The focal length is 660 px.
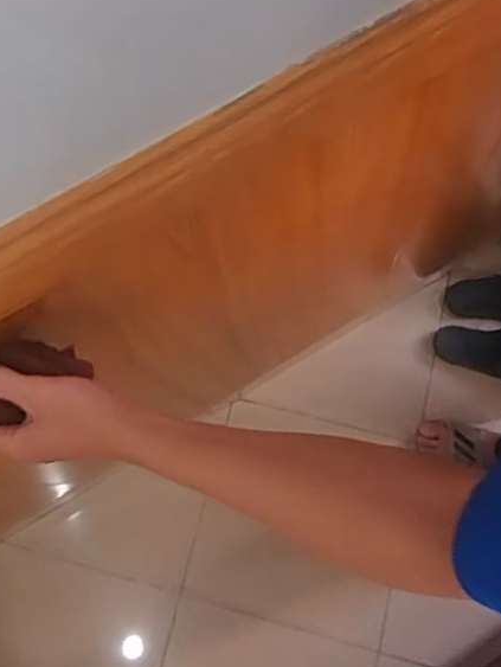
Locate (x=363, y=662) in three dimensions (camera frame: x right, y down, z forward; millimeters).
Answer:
(212, 611, 1307)

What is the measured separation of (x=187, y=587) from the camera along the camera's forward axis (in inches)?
52.97

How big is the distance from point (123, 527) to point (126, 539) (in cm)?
2.4

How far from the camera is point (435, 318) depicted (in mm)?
1449

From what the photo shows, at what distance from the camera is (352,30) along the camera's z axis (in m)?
0.412

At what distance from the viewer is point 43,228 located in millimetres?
417

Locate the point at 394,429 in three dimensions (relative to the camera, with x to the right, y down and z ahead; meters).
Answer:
(0.310, 0.201, 1.438)

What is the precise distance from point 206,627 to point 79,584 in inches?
17.68

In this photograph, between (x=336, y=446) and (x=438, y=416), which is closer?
(x=336, y=446)

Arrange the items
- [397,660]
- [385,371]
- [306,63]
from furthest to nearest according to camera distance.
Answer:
[385,371] → [397,660] → [306,63]

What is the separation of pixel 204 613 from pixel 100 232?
107.3 centimetres

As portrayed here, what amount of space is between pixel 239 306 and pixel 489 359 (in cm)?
73.6

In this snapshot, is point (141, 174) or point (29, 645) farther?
point (29, 645)

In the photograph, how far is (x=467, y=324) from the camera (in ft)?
4.685

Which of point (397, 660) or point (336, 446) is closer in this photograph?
point (336, 446)

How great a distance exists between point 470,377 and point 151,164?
1.114 metres

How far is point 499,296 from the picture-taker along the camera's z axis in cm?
140.5

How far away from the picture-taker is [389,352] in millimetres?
1462

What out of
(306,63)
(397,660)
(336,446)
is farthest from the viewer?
(397,660)

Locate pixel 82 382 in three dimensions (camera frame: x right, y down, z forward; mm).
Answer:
(-121, 34, 490)

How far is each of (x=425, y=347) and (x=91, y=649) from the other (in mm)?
977

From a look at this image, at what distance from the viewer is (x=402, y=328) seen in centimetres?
145.6

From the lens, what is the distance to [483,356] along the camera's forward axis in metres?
1.347
